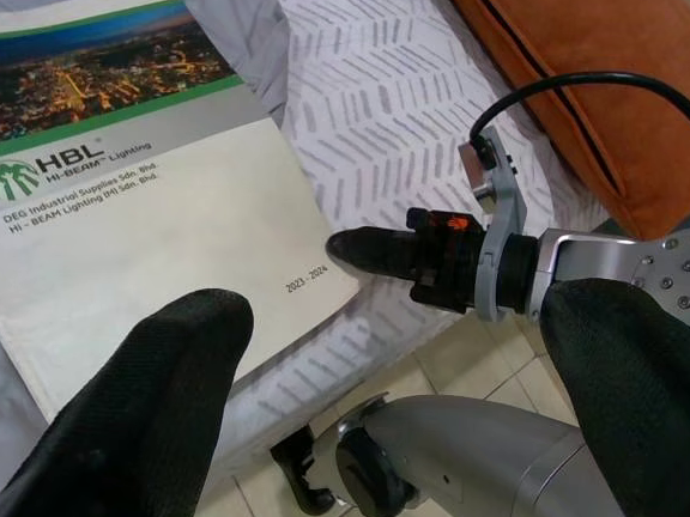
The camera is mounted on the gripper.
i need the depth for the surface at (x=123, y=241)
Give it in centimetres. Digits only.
26.8
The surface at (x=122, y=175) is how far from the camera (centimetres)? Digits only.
28.4
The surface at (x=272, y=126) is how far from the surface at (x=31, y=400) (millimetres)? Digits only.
210
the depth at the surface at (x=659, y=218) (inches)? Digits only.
16.6
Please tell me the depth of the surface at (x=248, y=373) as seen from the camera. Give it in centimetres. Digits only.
31.2
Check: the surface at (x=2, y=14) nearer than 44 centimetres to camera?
Yes
